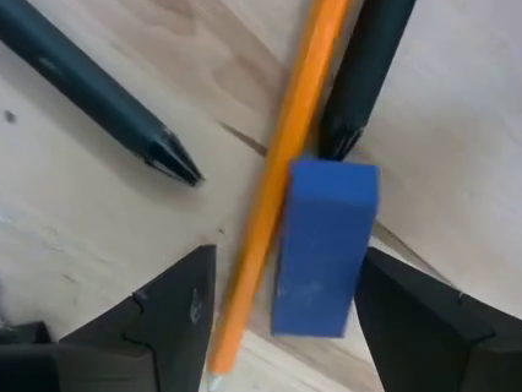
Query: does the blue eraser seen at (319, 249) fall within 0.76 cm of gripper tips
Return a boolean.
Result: false
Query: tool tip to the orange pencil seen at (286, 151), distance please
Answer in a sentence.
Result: From the end effector fingertips to the orange pencil seen at (286, 151) it is 1.3 in.
